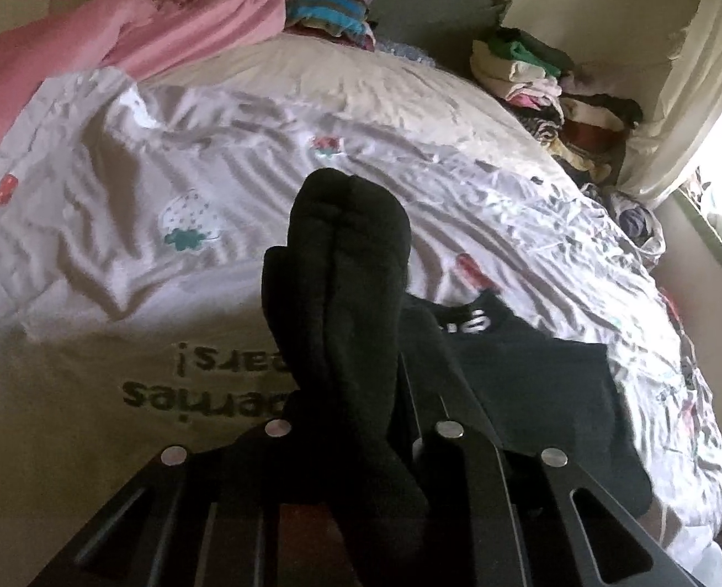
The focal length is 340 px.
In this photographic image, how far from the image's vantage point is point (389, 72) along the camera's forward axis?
1009 mm

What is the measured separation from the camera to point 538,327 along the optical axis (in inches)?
13.33

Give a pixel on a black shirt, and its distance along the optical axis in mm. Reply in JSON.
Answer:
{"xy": [540, 390], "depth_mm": 265}

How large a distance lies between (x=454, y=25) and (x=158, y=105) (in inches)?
68.71

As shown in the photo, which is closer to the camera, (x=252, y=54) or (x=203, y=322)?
(x=203, y=322)

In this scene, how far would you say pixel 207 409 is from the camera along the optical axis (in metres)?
0.187

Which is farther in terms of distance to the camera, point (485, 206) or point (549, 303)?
point (485, 206)

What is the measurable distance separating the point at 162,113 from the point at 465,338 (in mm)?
507

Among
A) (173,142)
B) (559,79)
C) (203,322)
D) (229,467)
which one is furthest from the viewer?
(559,79)

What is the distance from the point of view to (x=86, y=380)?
0.158m

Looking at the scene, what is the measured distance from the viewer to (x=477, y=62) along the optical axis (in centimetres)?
146.1

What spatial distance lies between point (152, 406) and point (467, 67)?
207.6 cm

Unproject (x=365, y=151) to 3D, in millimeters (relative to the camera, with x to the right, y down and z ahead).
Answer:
(6, -211, 475)

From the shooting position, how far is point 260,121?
1.421 feet

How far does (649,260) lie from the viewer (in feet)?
3.898

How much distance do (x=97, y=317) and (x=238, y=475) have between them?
0.640 ft

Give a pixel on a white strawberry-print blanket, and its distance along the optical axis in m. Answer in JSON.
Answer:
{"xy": [142, 191], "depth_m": 0.258}

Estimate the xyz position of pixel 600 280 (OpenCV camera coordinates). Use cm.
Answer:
(41.5, -1.9, 48.5)

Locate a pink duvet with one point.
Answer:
[104, 47]

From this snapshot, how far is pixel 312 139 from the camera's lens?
44.7 centimetres

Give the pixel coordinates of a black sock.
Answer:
[346, 241]
